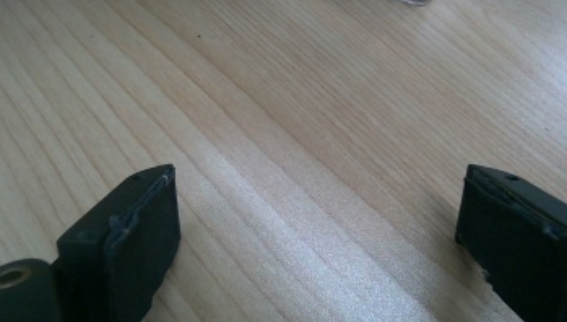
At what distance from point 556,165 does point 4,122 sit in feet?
0.612

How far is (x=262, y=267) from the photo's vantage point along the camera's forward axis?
98mm

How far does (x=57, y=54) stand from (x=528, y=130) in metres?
0.176

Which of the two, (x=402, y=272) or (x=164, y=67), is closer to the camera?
(x=402, y=272)

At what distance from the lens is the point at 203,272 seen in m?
0.098

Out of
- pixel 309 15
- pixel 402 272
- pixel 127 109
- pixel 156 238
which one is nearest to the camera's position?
pixel 156 238

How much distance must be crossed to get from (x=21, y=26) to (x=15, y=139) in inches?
2.28

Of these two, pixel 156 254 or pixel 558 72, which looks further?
pixel 558 72

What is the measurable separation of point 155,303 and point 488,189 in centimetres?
8.7

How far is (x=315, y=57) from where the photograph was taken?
136 mm

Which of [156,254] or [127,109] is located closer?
[156,254]

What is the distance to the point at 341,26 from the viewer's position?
0.471 feet

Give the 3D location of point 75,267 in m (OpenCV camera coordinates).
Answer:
(-0.033, 0.017, 0.056)

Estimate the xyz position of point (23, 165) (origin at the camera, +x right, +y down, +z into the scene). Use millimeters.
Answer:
(-85, 1, 115)

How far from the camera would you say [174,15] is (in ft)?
0.488

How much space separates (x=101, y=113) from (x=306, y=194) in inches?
3.07

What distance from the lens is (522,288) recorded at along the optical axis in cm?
6.7

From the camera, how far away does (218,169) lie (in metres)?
0.113

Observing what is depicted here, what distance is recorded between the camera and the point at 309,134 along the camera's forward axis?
0.391 feet

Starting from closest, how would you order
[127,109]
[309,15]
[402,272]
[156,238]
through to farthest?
[156,238]
[402,272]
[127,109]
[309,15]

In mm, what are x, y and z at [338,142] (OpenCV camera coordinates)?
(18, -6, 117)

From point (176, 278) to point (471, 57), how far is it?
13.0 cm

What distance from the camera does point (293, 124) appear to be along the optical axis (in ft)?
0.397
